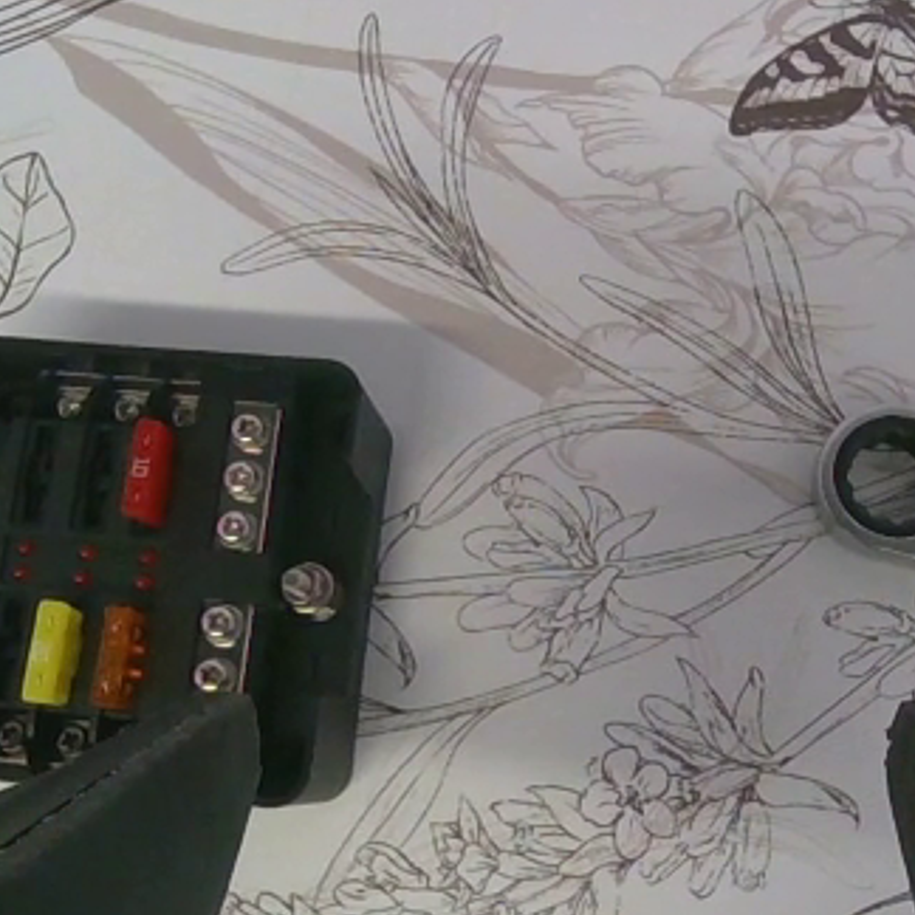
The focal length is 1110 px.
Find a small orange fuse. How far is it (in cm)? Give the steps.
Location: (117, 682)
Opposite edges: (112, 711), (130, 608)
Size in pixels = sqrt((130 - 112)^2 + (711 - 608)^2) = 105 px
True size ≈ 2.0 cm
Distance from the camera = focal length * true size / size in pixels = 1110 * 2.0 / 105 = 21.1 cm
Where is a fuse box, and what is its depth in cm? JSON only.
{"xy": [168, 515], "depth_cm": 21.7}
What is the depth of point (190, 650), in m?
0.212
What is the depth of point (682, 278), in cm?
24.9
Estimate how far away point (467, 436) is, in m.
0.244
